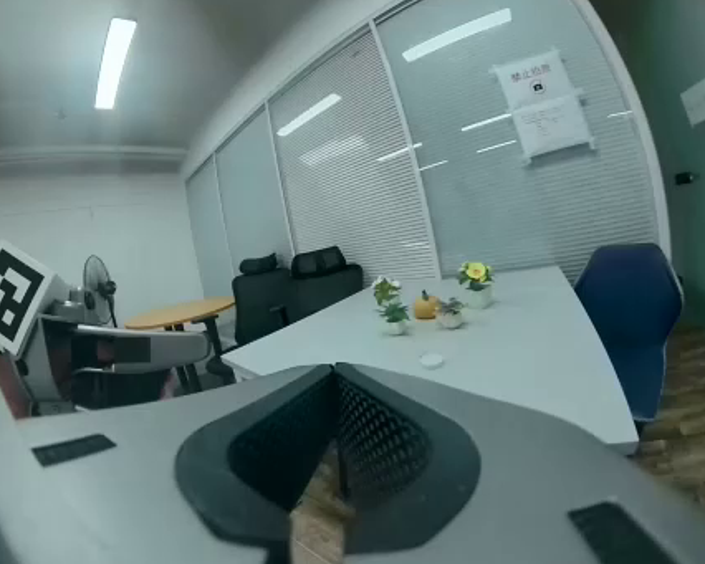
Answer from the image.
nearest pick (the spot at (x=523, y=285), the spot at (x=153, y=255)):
spot at (x=523, y=285)
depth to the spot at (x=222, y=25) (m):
1.33
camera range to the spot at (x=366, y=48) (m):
1.17
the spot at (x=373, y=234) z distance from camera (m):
1.51
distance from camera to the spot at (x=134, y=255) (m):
2.63
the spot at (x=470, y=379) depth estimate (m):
0.46
